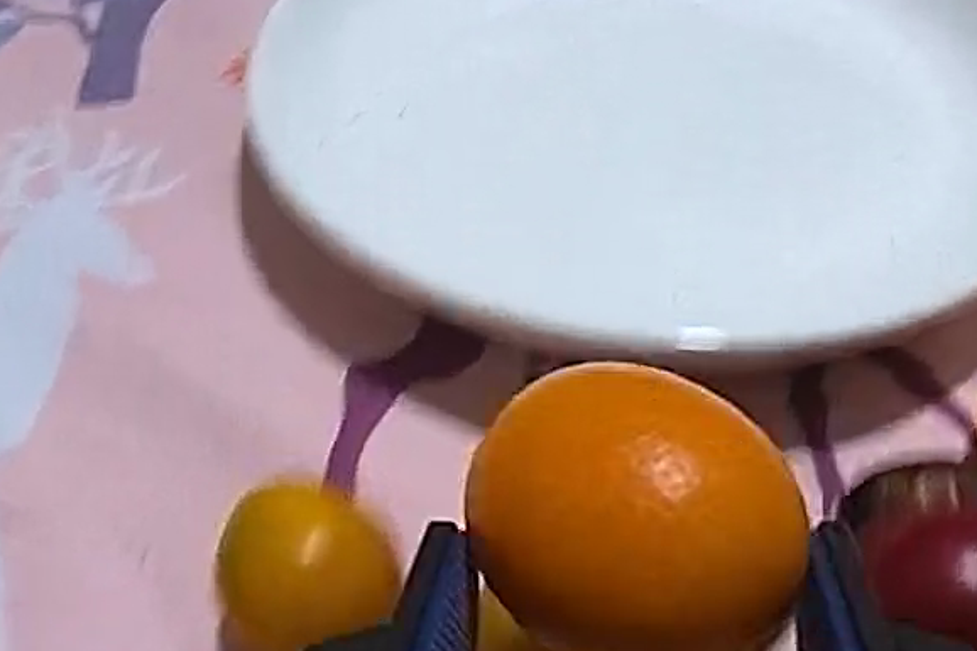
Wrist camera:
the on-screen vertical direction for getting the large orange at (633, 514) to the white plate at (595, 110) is up
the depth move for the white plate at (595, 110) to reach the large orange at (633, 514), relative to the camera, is closer
